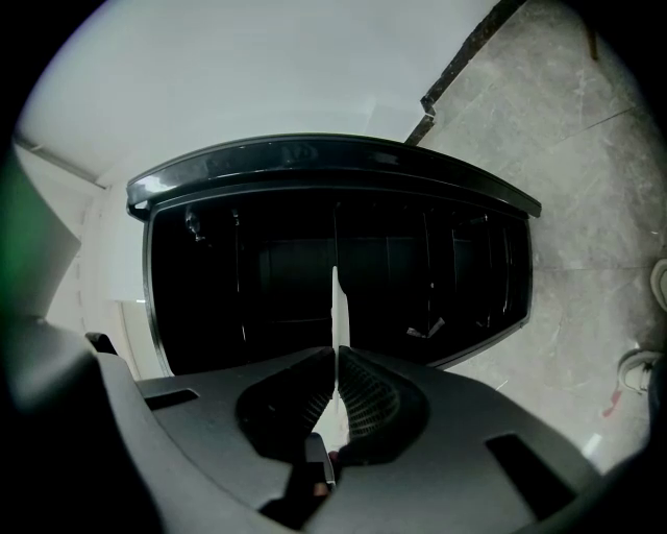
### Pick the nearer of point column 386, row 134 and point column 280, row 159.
Point column 280, row 159

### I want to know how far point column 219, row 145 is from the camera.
150 mm

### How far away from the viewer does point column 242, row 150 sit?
160 mm

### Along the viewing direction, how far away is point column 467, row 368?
629 mm

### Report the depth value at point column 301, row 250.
530 mm

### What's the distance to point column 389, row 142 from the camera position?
173 mm

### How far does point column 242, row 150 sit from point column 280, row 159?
54 mm

